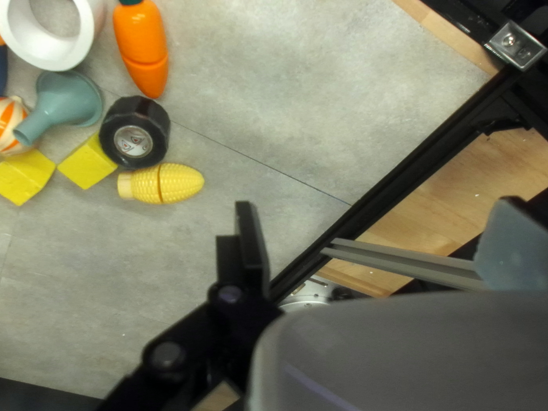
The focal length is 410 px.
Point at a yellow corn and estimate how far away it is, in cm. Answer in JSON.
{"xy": [161, 184], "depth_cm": 36.7}
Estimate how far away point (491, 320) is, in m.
0.08
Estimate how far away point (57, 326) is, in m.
0.61
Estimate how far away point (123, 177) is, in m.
0.38
